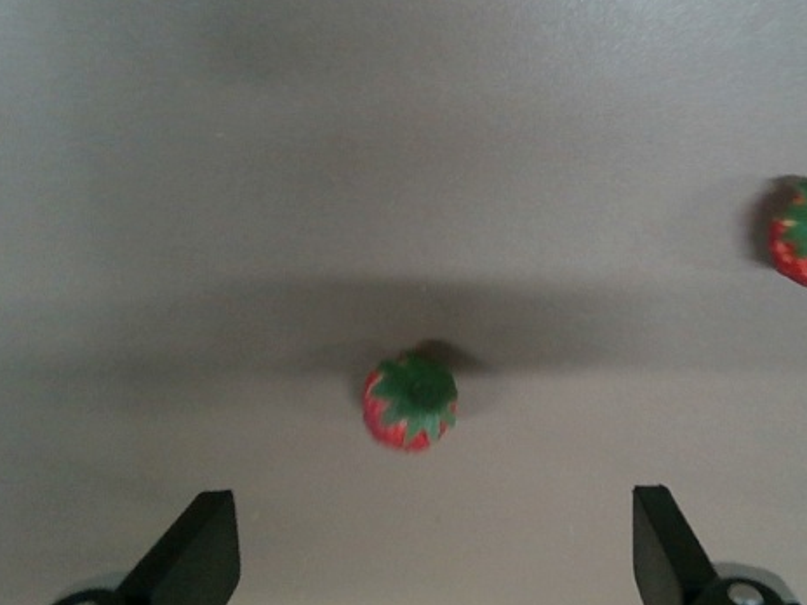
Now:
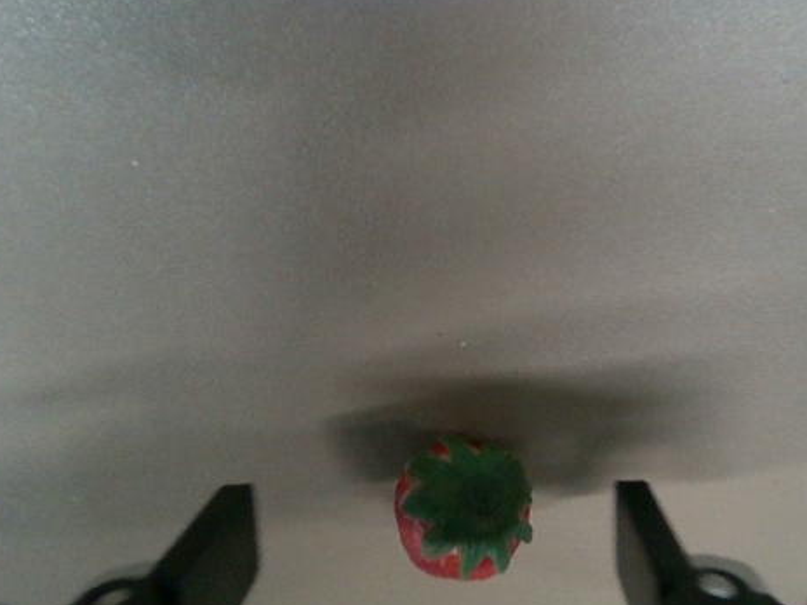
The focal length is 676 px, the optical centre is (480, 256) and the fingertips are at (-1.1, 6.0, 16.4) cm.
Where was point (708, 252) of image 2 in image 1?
[593, 247]
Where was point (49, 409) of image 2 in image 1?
[106, 314]
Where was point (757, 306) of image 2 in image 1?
[621, 287]
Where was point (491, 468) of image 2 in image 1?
[432, 376]
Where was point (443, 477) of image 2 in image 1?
[398, 378]
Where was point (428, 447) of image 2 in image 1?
[390, 357]
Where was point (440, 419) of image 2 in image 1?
[400, 341]
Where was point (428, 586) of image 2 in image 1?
[379, 457]
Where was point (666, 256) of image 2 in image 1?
[566, 246]
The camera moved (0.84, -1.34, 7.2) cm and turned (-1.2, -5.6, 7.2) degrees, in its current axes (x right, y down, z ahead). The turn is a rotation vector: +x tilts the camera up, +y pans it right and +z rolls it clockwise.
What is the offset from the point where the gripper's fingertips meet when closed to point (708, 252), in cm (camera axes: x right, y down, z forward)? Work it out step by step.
Same point in image 1: (593, 247)
Lens distortion: small
With the camera's turn undone = (593, 247) rotated by (1.2, 5.6, -7.2) degrees = (659, 214)
Disparity in x = 659 − 708 = -49 px
Pixels from centre = 659 − 480 = 179 px
Depth = (focal length × move right − pixels from centre × move ahead) ÷ disparity = (676 × 0.84 − 179 × 7.2) ÷ (-49) = (567.84 − 1288.8) ÷ (-49) = -720.96 ÷ (-49) = 14.7 cm
Right of the camera = (x − centre x) × depth ÷ focal length = (708 − 480) × 14.7 ÷ 676 = 5.0 cm
Down from the camera = (y − centre y) × depth ÷ focal length = (252 − 256) × 14.7 ÷ 676 = -0.1 cm
Offset = (right, down, depth) − fingertips = (5.0, -0.1, 14.7) − (-1.1, 6.0, 16.4) = (6.1, -6.1, -1.7) cm
Is that point where the fingertips would close? no
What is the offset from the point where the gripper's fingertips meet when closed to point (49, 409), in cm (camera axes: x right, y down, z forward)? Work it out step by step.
Same point in image 1: (106, 314)
Lens distortion: small
With the camera's turn undone = (106, 314) rotated by (1.2, 5.6, -7.2) degrees = (197, 338)
Disparity in x = 197 − 49 = 148 px
Pixels from centre = 197 − 480 = -283 px
Depth = (focal length × move right − pixels from centre × move ahead) ÷ disparity = (676 × 0.84 − (-283) × 7.2) ÷ 148 = (567.84 − (-2037.6)) ÷ 148 = 2605.44 ÷ 148 = 17.6 cm
Right of the camera ≈ -11.4 cm
Down from the camera ≈ 4.0 cm
Offset = (right, down, depth) − fingertips = (-11.4, 4.0, 17.6) − (-1.1, 6.0, 16.4) = (-10.3, -2.0, 1.2) cm
Is that point where the fingertips would close? no
